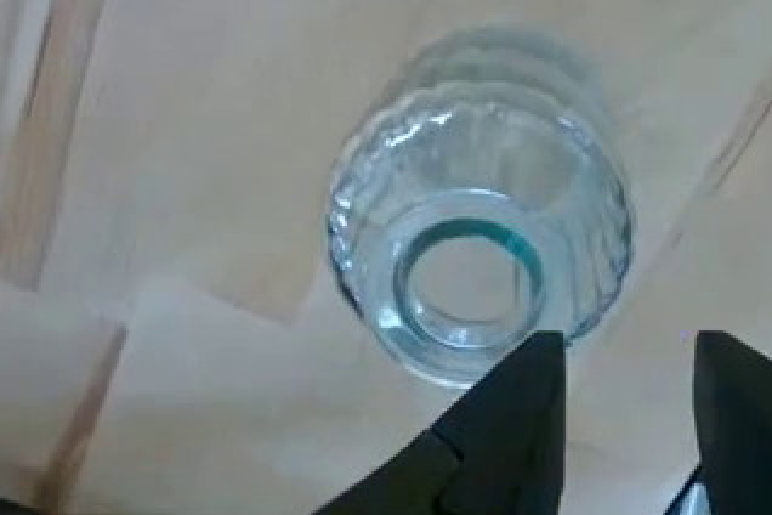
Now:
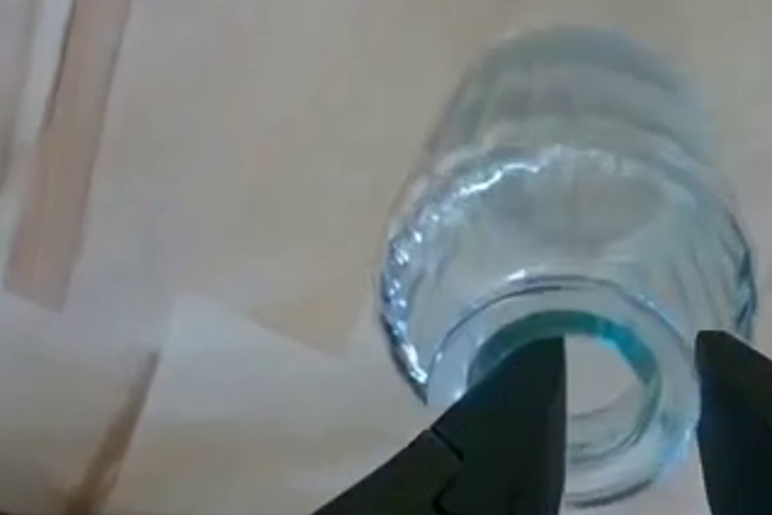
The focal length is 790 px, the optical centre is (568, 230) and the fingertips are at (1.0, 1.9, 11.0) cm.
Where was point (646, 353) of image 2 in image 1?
[535, 259]
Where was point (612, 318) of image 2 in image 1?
[510, 227]
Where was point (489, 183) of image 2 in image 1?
[409, 134]
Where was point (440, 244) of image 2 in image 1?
[372, 186]
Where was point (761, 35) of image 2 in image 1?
[641, 32]
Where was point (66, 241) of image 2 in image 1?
[42, 226]
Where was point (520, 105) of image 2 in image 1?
[433, 76]
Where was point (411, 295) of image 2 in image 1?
[350, 235]
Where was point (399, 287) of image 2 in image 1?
[342, 226]
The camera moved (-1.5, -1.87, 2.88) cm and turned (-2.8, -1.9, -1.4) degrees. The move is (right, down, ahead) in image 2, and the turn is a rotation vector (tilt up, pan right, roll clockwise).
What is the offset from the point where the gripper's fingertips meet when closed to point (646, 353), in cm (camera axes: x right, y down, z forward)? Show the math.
Match in image 1: (535, 259)
Lens distortion: small
Corrected for the turn = (535, 259) rotated by (2.8, 1.9, 1.4) degrees = (561, 220)
Shift in y = 220 − 353 = -133 px
Pixels from centre = 220 − 230 = -10 px
Depth = (focal length × move down − pixels from centre × move ahead) ÷ shift = (790 × (-1.87) − (-10) × 2.88) ÷ (-133) = (-1477.3 − (-28.8)) ÷ (-133) = -1448.5 ÷ (-133) = 10.9 cm
Right of the camera = (x − centre x) × depth ÷ focal length = (646 − 568) × 10.9 ÷ 790 = 1.1 cm
Down from the camera = (y − centre y) × depth ÷ focal length = (353 − 230) × 10.9 ÷ 790 = 1.7 cm
Offset = (right, down, depth) − fingertips = (1.1, 1.7, 10.9) − (1.0, 1.9, 11.0) = (0.1, -0.2, -0.1) cm
Would closing now pinch that exact spot? yes
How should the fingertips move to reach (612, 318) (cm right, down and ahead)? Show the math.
Match in image 1: (510, 227)
Lens distortion: small
Corrected for the turn = (510, 227) rotated by (2.8, 1.9, 1.4) degrees = (537, 187)
Shift in y = 187 − 318 = -131 px
Pixels from centre = 187 − 230 = -43 px
Depth = (focal length × move down − pixels from centre × move ahead) ÷ shift = (790 × (-1.87) − (-43) × 2.88) ÷ (-131) = (-1477.3 − (-123.84)) ÷ (-131) = -1353.46 ÷ (-131) = 10.3 cm
Right of the camera = (x − centre x) × depth ÷ focal length = (612 − 568) × 10.3 ÷ 790 = 0.6 cm
Down from the camera = (y − centre y) × depth ÷ focal length = (318 − 230) × 10.3 ÷ 790 = 1.1 cm
Offset = (right, down, depth) − fingertips = (0.6, 1.1, 10.3) − (1.0, 1.9, 11.0) = (-0.4, -0.8, -0.7) cm
Would closing now pinch that exact spot? yes
